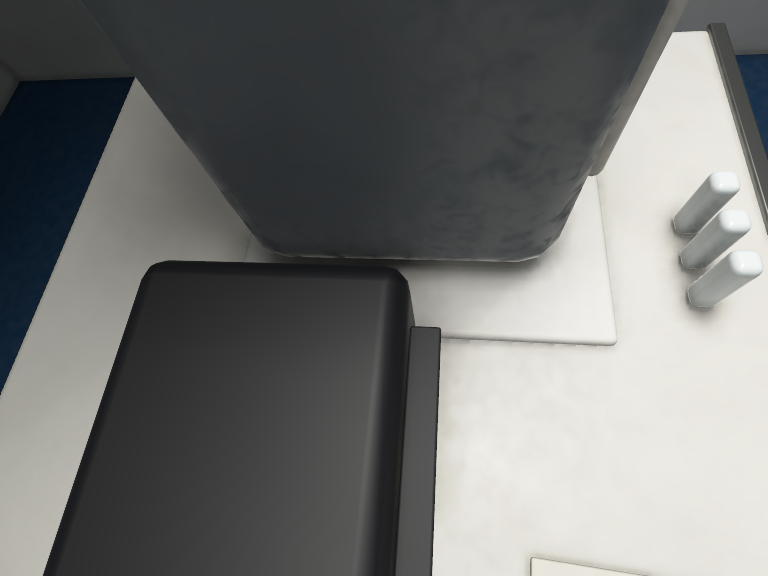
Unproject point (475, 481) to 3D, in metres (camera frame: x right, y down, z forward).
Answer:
(0.119, 0.252, 0.586)

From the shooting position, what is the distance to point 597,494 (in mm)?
564

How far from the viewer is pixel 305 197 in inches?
21.21

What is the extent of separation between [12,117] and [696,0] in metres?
3.16

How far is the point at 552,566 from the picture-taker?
53.2 cm

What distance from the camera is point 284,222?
59.6cm

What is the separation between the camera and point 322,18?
0.33m

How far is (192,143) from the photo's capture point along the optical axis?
0.47m

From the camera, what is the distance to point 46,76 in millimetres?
2364

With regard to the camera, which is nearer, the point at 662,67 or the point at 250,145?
the point at 250,145

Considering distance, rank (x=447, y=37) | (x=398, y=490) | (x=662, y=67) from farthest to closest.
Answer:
1. (x=662, y=67)
2. (x=398, y=490)
3. (x=447, y=37)

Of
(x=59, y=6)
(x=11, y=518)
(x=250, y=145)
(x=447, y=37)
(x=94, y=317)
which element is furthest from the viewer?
(x=59, y=6)

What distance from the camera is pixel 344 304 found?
1.539 feet

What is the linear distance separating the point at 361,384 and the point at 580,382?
0.35 metres

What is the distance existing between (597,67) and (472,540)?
53.1 centimetres

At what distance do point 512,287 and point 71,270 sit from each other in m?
0.76

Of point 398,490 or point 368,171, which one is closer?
point 398,490

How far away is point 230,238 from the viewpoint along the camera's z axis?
0.79 metres

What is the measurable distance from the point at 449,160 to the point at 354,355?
0.22 m

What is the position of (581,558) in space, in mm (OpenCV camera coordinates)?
(236, 324, 539)

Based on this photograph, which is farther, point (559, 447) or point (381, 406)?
point (559, 447)

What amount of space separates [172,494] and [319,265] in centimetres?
26.3

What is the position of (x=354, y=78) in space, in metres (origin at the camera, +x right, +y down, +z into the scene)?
(-0.025, -0.174, 0.374)
